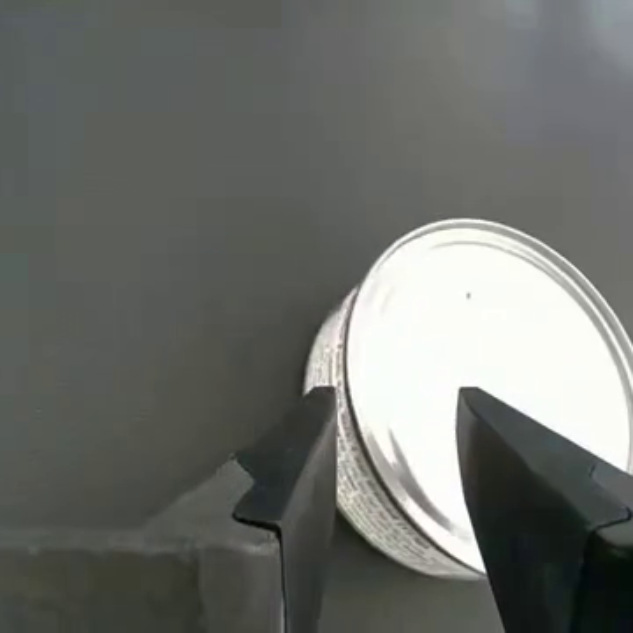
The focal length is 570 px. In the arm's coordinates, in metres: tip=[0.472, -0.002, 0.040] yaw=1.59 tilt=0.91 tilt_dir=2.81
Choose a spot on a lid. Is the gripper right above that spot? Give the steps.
Lid: pixel (493, 334)
Going straight down, the gripper lands at: (383, 429)
Error right in the image ≈ 0.032 m
Error up in the image ≈ 0.027 m
Image right, in the arm's axes = (cos(yaw), sin(yaw)) = (cos(1.59), sin(1.59)) = (-0.019, 1.000)
Image up, in the arm's axes = (-sin(yaw), cos(yaw)) = (-1.000, -0.019)
Move = error right × image right + error up × image up = 0.032 × (-0.019, 1.000) + 0.027 × (-1.000, -0.019) = (-0.028, 0.031) m
Target = tip + move = (0.472, -0.002) + (-0.028, 0.031) = (0.444, 0.029) m
Length of the move = √((-0.028)² + 0.031²) = 0.042 m
Lined up (within 0.02 m)? 0.042 ≥ 0.02, so no
